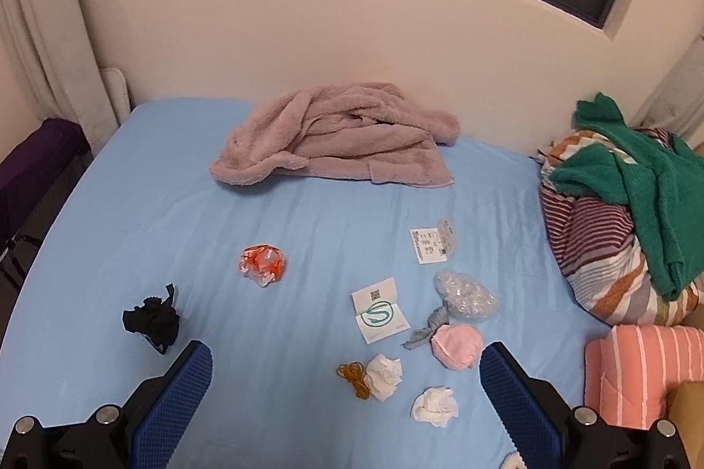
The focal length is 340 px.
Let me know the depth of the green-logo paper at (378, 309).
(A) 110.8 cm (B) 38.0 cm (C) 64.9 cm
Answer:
C
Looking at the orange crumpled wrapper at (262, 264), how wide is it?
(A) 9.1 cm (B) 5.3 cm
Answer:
A
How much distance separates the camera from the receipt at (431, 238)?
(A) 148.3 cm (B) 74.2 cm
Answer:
B
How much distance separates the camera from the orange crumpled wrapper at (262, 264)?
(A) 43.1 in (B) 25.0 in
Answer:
B
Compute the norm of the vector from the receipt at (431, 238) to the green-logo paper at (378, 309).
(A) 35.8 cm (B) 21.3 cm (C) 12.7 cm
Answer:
B
